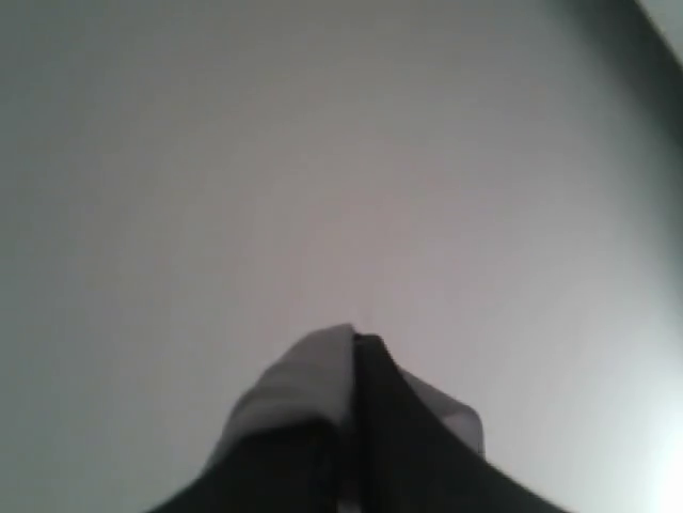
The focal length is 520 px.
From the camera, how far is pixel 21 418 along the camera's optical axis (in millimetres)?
516

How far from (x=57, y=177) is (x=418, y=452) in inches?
23.55

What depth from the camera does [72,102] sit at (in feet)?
1.94

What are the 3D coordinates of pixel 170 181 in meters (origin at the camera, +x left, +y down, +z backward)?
(0.203, -0.062, -0.631)

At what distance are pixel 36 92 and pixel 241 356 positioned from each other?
0.37 meters

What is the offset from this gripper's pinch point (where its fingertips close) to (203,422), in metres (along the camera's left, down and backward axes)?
(0.156, 0.183, -0.479)

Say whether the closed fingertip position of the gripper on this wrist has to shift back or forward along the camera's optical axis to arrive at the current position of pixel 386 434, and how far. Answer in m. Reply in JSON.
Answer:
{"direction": "back", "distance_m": 0.043}

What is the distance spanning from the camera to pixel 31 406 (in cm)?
52.3

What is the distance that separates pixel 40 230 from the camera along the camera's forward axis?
0.56 m

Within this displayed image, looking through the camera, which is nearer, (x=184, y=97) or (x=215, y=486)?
(x=215, y=486)

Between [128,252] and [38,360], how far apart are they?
0.14m

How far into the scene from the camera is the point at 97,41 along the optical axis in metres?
0.62

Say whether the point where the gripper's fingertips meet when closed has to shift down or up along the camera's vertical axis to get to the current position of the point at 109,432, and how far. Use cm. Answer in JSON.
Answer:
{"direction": "down", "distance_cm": 17.5}

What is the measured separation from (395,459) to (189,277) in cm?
58.3

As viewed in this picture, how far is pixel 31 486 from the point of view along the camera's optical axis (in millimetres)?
506

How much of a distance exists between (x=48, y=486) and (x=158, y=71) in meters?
0.47

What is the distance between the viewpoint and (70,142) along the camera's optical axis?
58.5 cm

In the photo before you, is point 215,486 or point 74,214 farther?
point 74,214

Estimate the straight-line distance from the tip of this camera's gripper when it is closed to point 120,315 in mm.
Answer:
522

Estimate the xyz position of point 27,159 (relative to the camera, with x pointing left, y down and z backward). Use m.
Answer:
(0.329, -0.077, -0.559)

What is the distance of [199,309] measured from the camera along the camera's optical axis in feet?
2.04

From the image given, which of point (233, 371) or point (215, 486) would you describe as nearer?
point (215, 486)

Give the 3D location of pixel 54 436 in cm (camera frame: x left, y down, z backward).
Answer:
(28.2, 20.2, -52.6)

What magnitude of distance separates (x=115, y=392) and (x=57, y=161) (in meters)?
0.26

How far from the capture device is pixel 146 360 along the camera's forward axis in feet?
1.91
